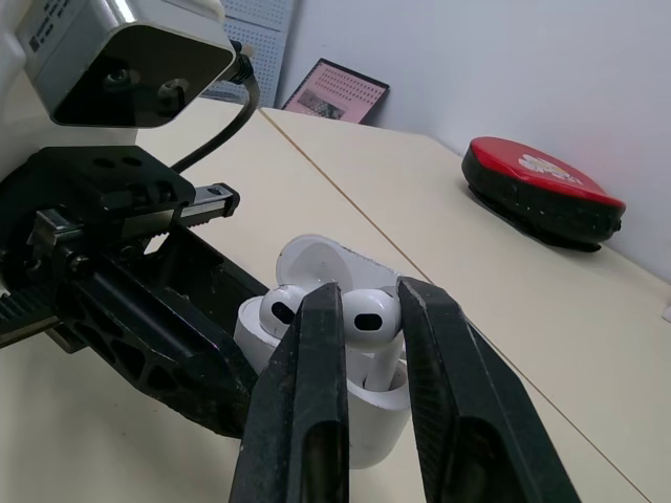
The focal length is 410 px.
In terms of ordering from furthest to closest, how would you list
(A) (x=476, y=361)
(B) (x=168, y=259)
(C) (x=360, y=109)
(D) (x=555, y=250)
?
(C) (x=360, y=109)
(D) (x=555, y=250)
(B) (x=168, y=259)
(A) (x=476, y=361)

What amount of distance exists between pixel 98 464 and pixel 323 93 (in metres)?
0.953

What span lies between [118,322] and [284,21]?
4.000 ft

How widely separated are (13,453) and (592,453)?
0.941 ft

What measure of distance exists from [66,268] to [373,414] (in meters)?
0.088

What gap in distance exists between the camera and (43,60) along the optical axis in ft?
0.303

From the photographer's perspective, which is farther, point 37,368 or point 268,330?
point 37,368

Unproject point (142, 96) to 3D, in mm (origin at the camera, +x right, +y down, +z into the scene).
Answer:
(-53, -42, 108)

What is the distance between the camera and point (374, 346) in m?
0.093

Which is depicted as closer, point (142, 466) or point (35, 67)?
point (35, 67)

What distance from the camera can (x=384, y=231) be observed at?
39.7 centimetres

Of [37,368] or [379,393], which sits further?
[37,368]

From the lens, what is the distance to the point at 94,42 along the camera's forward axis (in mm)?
86

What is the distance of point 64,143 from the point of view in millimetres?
120

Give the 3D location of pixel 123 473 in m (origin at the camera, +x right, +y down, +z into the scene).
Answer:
(-0.081, 0.083, 0.151)

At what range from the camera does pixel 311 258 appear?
110 mm

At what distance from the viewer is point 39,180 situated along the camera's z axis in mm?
113

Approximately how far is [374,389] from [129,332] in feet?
0.205

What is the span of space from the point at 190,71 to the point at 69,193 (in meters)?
0.047

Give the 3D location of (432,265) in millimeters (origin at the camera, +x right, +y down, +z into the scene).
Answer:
(85, 12, 370)

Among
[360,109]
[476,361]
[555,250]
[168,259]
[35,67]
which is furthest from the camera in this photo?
[360,109]

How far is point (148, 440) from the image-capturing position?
16.4cm

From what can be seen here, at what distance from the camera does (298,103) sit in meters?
1.028
